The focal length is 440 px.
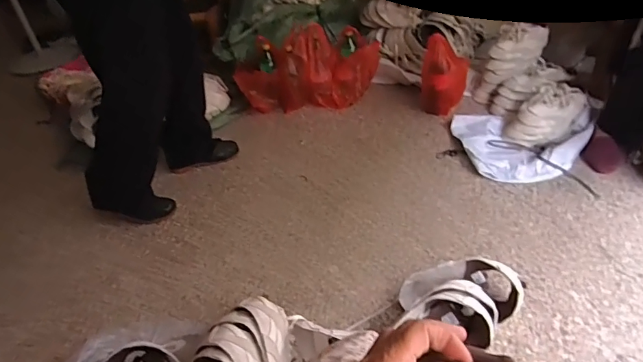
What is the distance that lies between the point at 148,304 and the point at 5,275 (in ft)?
1.461

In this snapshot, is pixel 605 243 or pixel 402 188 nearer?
pixel 605 243

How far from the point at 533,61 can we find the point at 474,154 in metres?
0.486

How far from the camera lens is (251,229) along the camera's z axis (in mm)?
1201

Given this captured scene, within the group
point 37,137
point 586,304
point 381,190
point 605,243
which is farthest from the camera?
point 37,137

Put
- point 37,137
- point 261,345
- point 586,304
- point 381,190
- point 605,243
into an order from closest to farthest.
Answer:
point 261,345 → point 586,304 → point 605,243 → point 381,190 → point 37,137

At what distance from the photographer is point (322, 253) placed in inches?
43.91

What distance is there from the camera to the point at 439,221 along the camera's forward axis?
1175mm

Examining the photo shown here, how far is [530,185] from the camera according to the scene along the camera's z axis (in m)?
1.252

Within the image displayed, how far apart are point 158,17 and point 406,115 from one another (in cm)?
90.1

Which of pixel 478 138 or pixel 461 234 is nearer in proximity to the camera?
pixel 461 234

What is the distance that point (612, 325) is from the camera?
0.887 m

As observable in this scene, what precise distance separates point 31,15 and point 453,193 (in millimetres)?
2335

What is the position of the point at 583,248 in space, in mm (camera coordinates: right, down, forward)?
(629, 162, 1058)

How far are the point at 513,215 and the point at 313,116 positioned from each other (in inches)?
32.16

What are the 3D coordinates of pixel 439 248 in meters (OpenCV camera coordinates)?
(0.293, 0.168, 1.097)

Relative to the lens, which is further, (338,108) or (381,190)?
(338,108)

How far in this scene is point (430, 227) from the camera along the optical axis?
1.155 metres

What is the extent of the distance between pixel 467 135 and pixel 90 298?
3.893 feet

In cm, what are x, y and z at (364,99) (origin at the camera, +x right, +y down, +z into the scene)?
(16.9, -32.3, 173.1)

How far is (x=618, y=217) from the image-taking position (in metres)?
1.124

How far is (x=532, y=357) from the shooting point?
2.785ft

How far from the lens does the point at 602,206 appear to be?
1167mm
